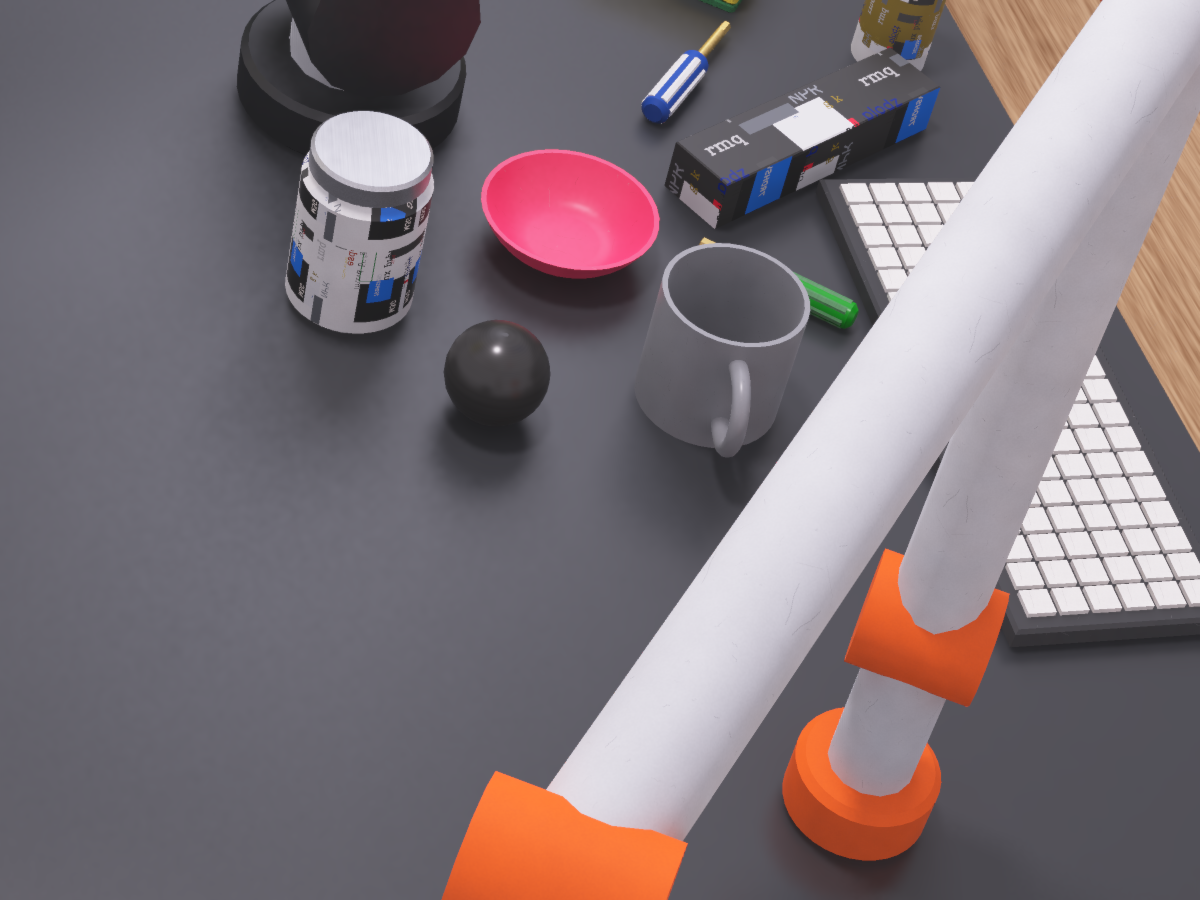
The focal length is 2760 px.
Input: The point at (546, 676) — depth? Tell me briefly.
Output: It's 1.37 m away.
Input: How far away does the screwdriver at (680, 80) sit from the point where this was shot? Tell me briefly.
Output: Roughly 1.70 m.
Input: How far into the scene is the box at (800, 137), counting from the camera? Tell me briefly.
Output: 1.65 m, roughly.
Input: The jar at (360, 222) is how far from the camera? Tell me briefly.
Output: Around 1.45 m.
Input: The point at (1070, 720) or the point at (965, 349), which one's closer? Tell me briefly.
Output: The point at (965, 349) is closest.
